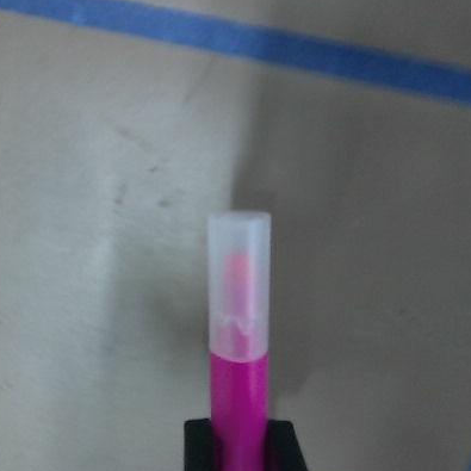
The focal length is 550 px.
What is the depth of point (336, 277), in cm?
17.5
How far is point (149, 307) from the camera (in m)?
0.18
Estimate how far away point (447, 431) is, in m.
0.18
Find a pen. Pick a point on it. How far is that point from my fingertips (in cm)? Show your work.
Where the fingertips would meet: pixel (238, 455), depth ≈ 16.0 cm
Pen: pixel (237, 234), depth ≈ 14.3 cm
Ahead = object depth - fingertip depth = 14.3 - 16.0 = -1.7 cm
Right of the fingertips ≈ -0.1 cm
Down from the fingertips ≈ -6.3 cm
Total distance = √(ahead² + right² + down²) = √((-1.7)² + (-0.1)² + (-6.3)²) = 6.5 cm
